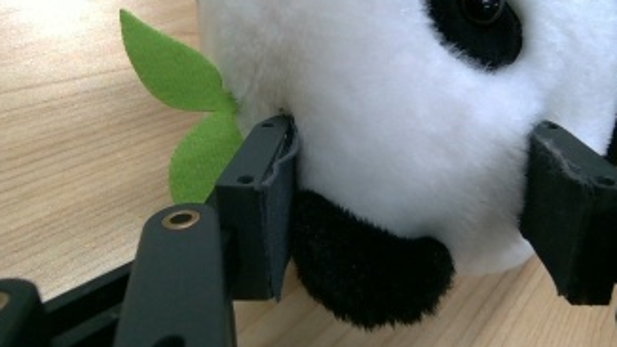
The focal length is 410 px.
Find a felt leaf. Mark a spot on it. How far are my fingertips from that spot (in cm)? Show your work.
Where the fingertips would meet: pixel (397, 167), depth ≈ 11.4 cm
Felt leaf: pixel (209, 145), depth ≈ 10.8 cm
Ahead = object depth − fingertip depth = 10.8 − 11.4 = -0.6 cm
Right of the fingertips ≈ -5.0 cm
Down from the fingertips ≈ -0.6 cm
Total distance = √(ahead² + right² + down²) = √((-0.6)² + (-5.0)² + (-0.6)²) = 5.1 cm
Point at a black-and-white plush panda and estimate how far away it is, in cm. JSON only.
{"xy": [428, 31], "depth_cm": 9.4}
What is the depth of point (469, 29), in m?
0.10
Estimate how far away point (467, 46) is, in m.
0.10
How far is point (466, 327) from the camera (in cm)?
13.9
